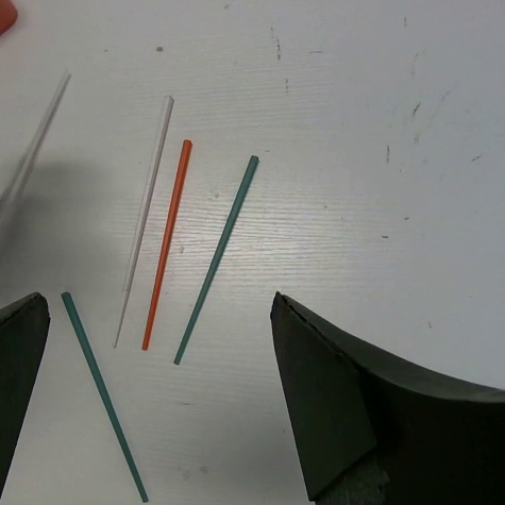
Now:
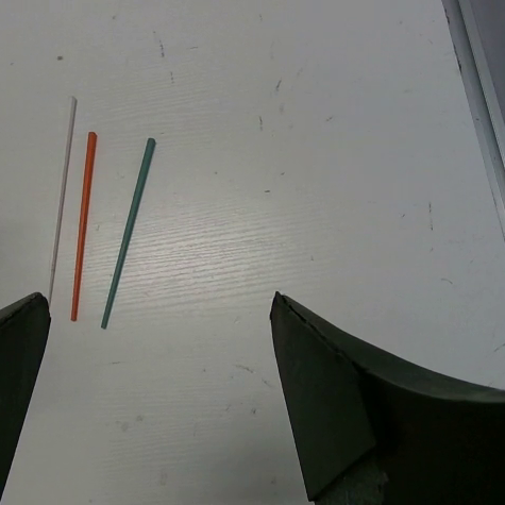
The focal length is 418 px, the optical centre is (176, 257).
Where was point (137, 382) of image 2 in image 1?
[206, 429]
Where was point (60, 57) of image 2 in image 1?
[159, 49]
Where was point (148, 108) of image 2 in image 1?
[254, 120]
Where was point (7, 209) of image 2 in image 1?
[85, 215]
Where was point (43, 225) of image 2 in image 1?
[121, 238]
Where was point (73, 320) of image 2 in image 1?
[144, 350]
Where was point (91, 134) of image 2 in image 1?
[187, 142]
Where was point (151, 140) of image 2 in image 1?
[254, 158]
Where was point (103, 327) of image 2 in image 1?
[176, 363]
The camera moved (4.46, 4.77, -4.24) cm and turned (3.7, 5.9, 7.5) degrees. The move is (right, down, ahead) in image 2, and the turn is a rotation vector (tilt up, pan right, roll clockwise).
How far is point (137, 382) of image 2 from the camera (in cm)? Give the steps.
In image 1: (206, 429)
Lens distortion: small
With the camera's turn undone = (206, 429) rotated by (-3.7, -5.9, -7.5) degrees = (188, 458)
Disparity in y = 458 - 382 = 76 px
Pixels from centre = 458 - 257 = 201 px
Depth = (focal length · move down - pixels from centre · move ahead) / disparity = (418 · 4.77 - 201 · (-4.24)) / 76 = (1993.86 - (-852.24)) / 76 = 2846.1 / 76 = 37.4 cm
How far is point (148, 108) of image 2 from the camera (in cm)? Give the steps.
In image 1: (254, 120)
Lens distortion: small
With the camera's turn undone = (254, 120) rotated by (-3.7, -5.9, -7.5) degrees = (193, 145)
Disparity in x = 193 - 148 = 45 px
Pixels from centre = 193 - 176 = 17 px
Depth = (focal length · move right - pixels from centre · move ahead) / disparity = (418 · 4.46 - 17 · (-4.24)) / 45 = (1864.28 - (-72.08)) / 45 = 1936.36 / 45 = 43.0 cm
